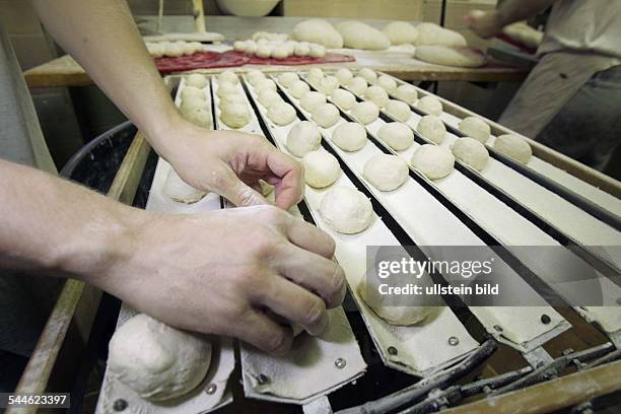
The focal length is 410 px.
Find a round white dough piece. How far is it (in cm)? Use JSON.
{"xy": [157, 358], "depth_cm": 25.0}
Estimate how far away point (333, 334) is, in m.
0.300
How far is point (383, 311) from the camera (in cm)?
31.3
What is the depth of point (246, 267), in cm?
23.2
